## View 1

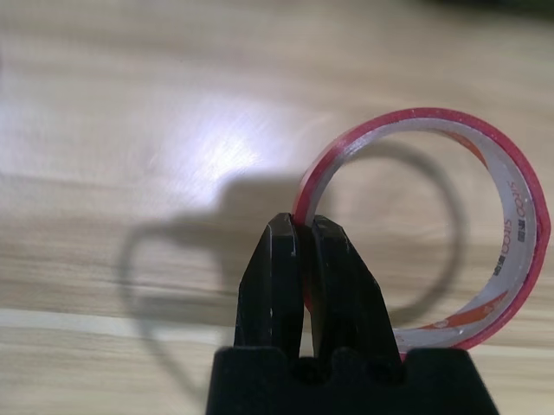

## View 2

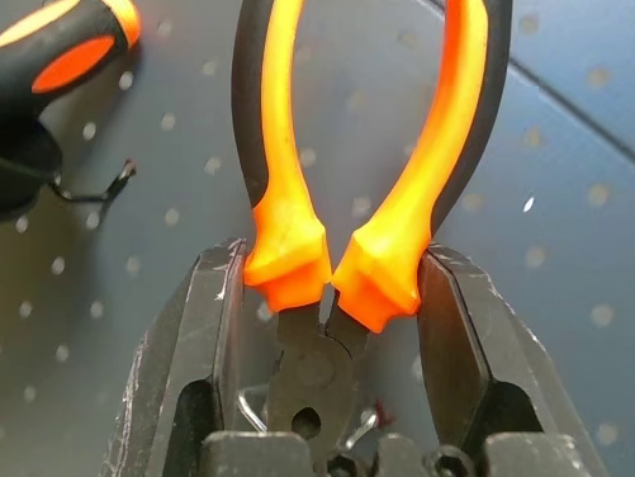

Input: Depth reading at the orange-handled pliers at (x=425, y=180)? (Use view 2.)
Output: 106 millimetres.
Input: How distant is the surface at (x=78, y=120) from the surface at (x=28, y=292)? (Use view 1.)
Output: 79 millimetres.
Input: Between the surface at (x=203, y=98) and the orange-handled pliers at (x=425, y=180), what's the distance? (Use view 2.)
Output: 103 millimetres.
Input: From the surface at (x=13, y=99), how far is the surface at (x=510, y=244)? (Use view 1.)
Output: 223 millimetres.
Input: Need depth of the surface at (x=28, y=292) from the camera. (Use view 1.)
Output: 150 millimetres.
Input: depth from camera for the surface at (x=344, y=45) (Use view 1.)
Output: 164 millimetres.
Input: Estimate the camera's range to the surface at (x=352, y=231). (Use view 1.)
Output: 164 millimetres.
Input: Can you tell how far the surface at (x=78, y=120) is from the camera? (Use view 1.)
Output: 154 millimetres.
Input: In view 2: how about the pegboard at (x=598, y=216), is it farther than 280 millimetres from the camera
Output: No.
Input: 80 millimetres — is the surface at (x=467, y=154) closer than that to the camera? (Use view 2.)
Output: No.
